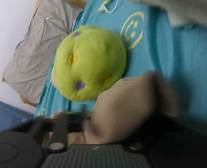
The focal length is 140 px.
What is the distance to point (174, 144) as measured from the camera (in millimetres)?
56

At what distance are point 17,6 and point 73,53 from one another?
38.66 inches

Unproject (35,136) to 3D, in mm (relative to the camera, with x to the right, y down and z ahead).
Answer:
(-36, 29, 63)

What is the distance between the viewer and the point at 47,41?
0.682m

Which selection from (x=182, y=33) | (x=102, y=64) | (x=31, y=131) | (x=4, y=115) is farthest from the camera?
(x=4, y=115)

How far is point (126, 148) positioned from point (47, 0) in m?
0.882

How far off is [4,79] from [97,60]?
2.900ft

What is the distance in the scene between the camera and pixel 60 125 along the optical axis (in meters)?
0.077

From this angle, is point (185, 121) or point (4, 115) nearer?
point (185, 121)

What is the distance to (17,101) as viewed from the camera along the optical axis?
3.242 ft

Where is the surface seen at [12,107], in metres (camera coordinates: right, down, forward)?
(-0.787, 0.216, 1.000)

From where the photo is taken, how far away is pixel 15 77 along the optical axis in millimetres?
725

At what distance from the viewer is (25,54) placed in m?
0.693

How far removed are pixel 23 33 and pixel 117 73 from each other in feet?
3.155

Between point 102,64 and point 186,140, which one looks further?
point 102,64

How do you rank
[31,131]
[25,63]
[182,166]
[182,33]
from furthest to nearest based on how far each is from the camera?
[25,63]
[182,33]
[31,131]
[182,166]

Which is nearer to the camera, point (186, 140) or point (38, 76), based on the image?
point (186, 140)

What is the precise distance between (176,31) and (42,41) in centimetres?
72.1

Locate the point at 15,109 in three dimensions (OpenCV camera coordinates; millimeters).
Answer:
(-763, 233, 1010)

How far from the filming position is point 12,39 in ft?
2.677

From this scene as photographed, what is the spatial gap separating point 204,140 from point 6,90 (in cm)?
122.1

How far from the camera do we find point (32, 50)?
26.75 inches

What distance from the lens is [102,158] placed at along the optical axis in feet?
0.169
